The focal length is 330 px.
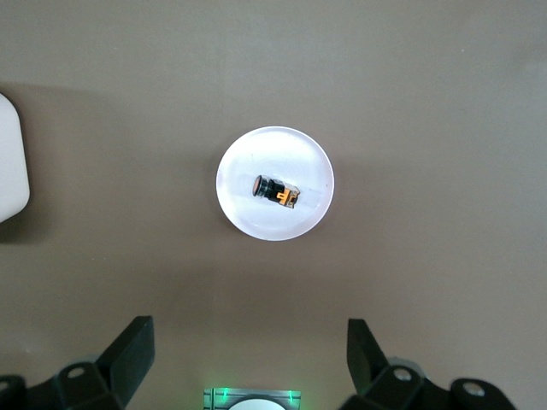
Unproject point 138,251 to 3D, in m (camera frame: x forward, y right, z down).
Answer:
(0.572, -0.239, 0.078)

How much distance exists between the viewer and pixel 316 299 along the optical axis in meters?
0.605

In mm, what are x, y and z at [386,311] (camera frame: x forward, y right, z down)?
(616, 207, 196)

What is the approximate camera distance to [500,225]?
569mm

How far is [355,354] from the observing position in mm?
134

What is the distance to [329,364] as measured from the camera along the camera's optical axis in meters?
0.649

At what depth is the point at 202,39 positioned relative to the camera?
1.558ft

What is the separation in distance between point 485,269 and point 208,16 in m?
0.625

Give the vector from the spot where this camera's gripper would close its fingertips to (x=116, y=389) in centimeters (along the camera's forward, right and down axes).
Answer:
(-4.8, -4.5, 0.5)

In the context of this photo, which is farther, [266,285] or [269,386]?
[269,386]

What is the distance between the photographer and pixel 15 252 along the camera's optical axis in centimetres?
56.7

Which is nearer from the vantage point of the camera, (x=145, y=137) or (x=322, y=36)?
(x=322, y=36)

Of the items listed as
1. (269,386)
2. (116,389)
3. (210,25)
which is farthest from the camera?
(269,386)

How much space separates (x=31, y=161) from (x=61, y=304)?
26.2 cm

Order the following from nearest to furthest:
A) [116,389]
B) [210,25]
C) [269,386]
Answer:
[116,389], [210,25], [269,386]

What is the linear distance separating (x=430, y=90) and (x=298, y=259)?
0.342m

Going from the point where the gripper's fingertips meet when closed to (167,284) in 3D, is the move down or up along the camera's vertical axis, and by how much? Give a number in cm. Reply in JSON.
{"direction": "down", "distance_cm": 8.0}

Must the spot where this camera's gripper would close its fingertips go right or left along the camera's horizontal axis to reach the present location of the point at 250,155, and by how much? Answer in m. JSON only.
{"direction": "left", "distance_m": 0.028}

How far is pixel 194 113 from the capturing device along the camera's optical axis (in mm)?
505

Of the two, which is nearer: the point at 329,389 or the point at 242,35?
the point at 242,35

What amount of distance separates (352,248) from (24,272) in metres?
0.579

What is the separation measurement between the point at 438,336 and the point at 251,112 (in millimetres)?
544

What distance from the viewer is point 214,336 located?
62.5 cm

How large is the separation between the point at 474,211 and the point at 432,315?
0.212 metres

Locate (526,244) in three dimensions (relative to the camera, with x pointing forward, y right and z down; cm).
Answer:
(58.1, 44.4, 6.7)

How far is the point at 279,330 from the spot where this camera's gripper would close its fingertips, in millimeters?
493

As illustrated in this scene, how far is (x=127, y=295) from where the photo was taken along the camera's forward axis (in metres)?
0.597
